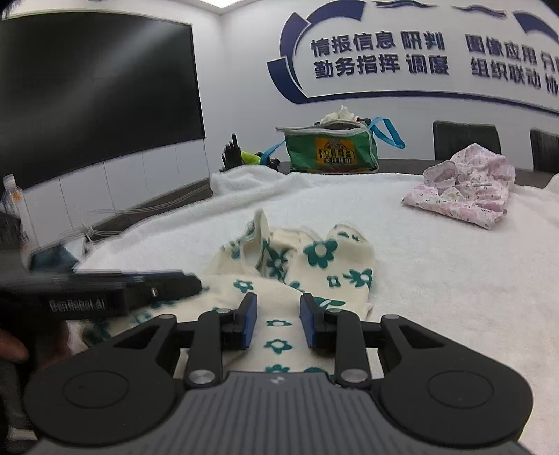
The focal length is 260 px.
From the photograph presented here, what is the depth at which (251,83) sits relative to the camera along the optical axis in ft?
8.940

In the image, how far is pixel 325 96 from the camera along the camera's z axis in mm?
2436

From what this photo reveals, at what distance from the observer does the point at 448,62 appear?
168.1 centimetres

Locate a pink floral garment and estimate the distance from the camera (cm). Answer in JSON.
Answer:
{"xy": [465, 189], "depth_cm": 36.0}

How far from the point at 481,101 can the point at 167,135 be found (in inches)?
120.54

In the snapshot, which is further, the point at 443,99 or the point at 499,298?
the point at 443,99

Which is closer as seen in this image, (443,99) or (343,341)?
(343,341)

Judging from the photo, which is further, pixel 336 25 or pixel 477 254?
pixel 336 25

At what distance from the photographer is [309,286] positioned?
0.664 feet

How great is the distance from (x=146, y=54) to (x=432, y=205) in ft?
8.701

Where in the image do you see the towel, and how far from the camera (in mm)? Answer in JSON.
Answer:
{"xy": [454, 280], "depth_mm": 201}

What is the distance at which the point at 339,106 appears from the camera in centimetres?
241.6

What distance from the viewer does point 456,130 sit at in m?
1.270

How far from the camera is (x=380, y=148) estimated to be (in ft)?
7.774

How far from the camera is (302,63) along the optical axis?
2377 mm

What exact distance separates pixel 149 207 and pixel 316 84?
245.0 centimetres

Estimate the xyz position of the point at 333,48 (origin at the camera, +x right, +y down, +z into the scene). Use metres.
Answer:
(0.567, -1.985, 2.153)

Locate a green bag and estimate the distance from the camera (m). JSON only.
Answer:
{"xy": [332, 151], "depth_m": 0.717}

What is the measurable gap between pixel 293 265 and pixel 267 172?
45.8 cm

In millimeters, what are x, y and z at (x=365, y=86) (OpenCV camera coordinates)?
(862, -1529, 2203)
